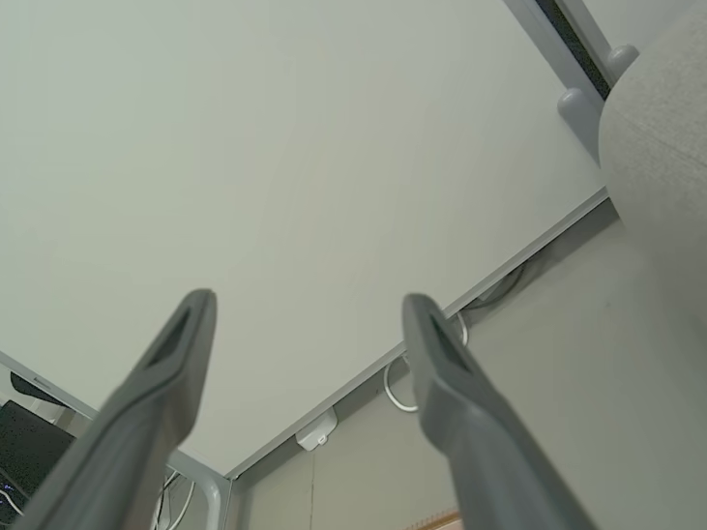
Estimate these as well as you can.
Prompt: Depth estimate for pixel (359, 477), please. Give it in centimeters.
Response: 82.5

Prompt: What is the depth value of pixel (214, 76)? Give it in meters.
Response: 0.627

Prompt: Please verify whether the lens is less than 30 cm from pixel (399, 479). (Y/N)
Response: N

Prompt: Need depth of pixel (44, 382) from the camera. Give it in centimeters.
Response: 83.0

